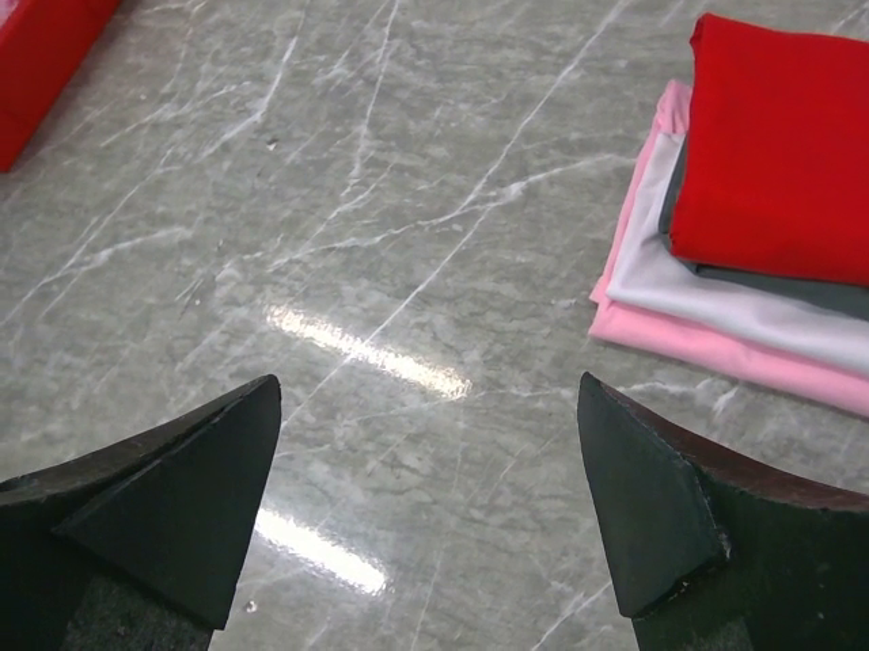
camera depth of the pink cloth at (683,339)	34.4 cm
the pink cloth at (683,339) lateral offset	15.9 cm to the right
